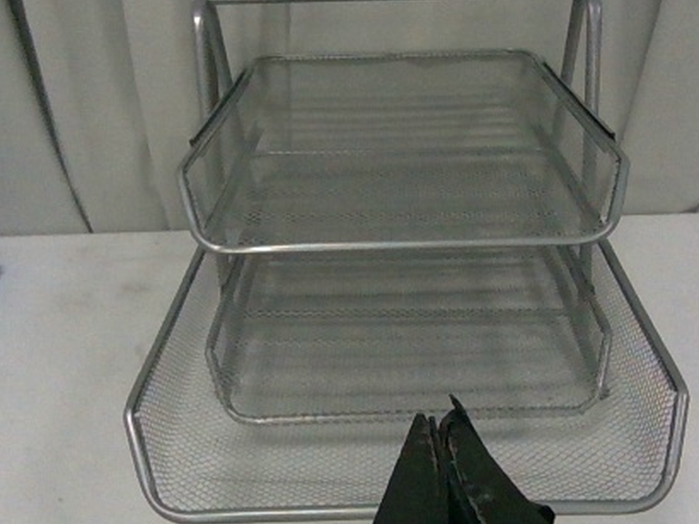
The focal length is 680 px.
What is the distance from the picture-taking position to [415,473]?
83 millimetres

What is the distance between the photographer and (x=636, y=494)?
29.7cm

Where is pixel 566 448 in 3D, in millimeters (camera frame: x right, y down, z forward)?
(108, 92, 333)

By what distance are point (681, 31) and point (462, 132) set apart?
0.212 metres

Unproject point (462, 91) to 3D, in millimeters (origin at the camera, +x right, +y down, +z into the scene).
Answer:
(107, -161, 642)

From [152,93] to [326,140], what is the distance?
0.170 meters

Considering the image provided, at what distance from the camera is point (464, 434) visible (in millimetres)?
91

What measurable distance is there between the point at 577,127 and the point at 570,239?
0.216 meters

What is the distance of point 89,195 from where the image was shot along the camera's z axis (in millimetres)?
713

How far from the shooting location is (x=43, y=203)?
720mm

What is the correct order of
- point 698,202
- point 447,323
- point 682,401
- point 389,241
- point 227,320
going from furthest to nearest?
point 698,202, point 447,323, point 227,320, point 389,241, point 682,401

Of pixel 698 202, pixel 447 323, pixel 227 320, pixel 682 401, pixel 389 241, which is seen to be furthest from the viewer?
pixel 698 202

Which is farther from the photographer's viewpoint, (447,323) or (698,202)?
(698,202)

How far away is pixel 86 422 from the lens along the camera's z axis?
1.616 feet

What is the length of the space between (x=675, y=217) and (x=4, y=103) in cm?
70.0

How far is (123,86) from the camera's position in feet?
2.119

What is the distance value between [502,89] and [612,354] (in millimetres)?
328

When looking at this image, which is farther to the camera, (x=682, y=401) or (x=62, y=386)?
(x=62, y=386)

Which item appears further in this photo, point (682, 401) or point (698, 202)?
point (698, 202)

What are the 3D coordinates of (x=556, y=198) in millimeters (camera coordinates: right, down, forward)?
(155, -47, 508)

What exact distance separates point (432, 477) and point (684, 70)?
25.84 inches

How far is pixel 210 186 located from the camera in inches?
17.71

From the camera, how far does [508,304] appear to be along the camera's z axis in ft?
1.961
